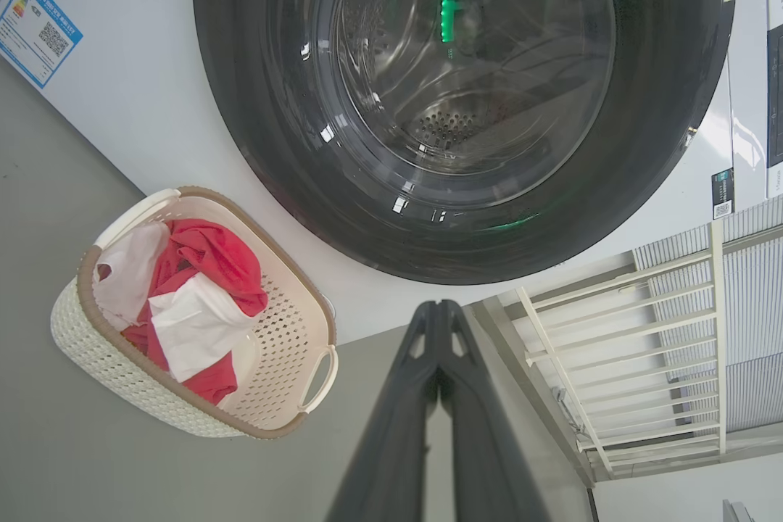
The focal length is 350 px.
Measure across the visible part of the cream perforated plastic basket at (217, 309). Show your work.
Actual size ≈ 24.2 cm
Edge pixels: (138, 406), (273, 242)
Size in the image = sqrt((273 - 138)^2 + (406 - 242)^2) = 212 px
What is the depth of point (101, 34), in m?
0.35
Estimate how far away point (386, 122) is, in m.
0.42
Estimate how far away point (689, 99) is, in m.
0.30
